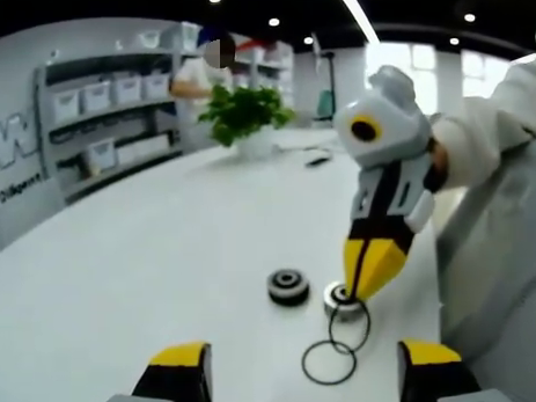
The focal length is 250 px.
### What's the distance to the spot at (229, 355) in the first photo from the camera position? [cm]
The camera sees the spot at (229, 355) in the first photo at a depth of 18 cm.

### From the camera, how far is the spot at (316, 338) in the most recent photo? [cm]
Relative to the camera, the spot at (316, 338) in the most recent photo sits at a depth of 18 cm.

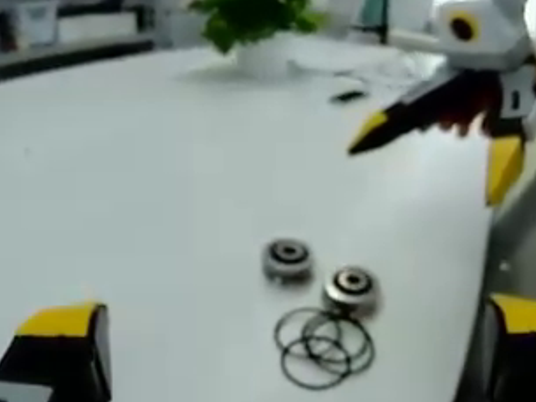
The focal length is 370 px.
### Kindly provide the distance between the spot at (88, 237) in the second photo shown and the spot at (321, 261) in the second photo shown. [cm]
The 3D distance between the spot at (88, 237) in the second photo shown and the spot at (321, 261) in the second photo shown comes to 21 cm.

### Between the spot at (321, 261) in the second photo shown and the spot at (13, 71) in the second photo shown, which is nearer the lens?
Checking the spot at (13, 71) in the second photo shown against the spot at (321, 261) in the second photo shown, the one with less depth is the spot at (321, 261) in the second photo shown.

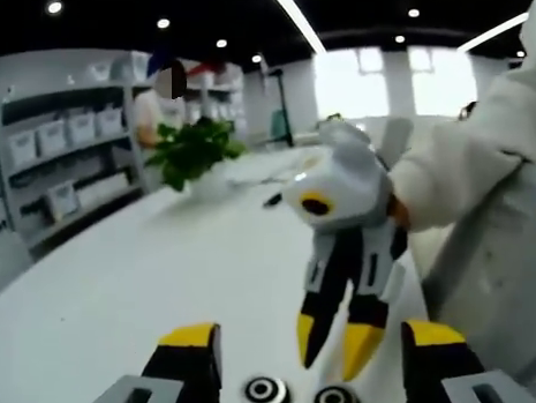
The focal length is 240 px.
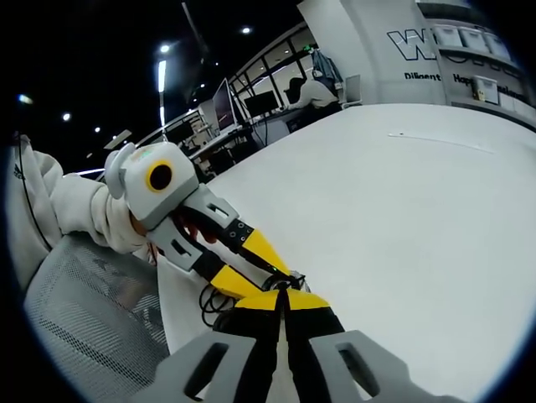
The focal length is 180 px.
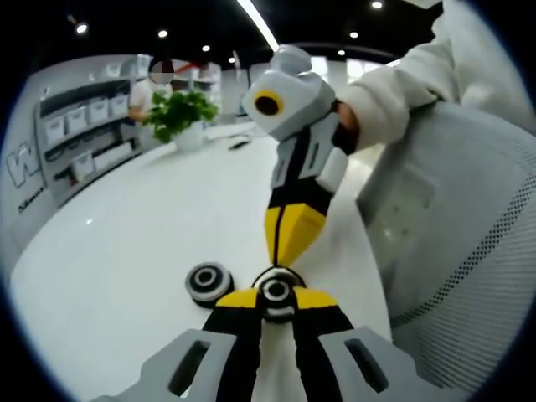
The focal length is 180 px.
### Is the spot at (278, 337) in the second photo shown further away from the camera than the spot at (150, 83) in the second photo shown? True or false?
false

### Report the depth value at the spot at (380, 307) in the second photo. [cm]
The image puts the spot at (380, 307) in the second photo at a depth of 27 cm.

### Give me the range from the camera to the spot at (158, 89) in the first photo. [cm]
The depth at the spot at (158, 89) in the first photo is 208 cm.

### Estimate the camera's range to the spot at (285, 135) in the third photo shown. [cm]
The distance from the camera to the spot at (285, 135) in the third photo shown comes out to 208 cm.

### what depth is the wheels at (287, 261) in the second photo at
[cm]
From where the picture was taken, the wheels at (287, 261) in the second photo is about 28 cm away.

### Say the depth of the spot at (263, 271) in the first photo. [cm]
Looking through the camera, the spot at (263, 271) in the first photo is about 28 cm away.

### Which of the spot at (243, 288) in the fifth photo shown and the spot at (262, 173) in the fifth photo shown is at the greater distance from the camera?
Between the spot at (243, 288) in the fifth photo shown and the spot at (262, 173) in the fifth photo shown, the greater distance from the camera belongs to the spot at (262, 173) in the fifth photo shown.

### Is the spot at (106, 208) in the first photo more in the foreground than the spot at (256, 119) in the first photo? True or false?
true

